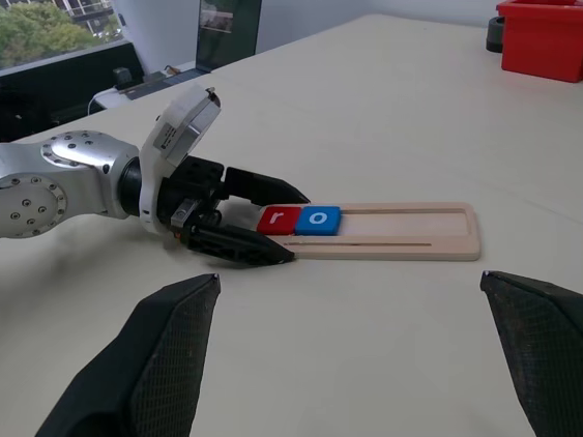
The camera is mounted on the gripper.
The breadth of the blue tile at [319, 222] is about 3.2 centimeters.
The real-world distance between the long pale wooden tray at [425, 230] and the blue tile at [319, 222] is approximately 7.9 centimeters.
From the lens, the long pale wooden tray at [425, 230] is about 30.5 centimeters away.
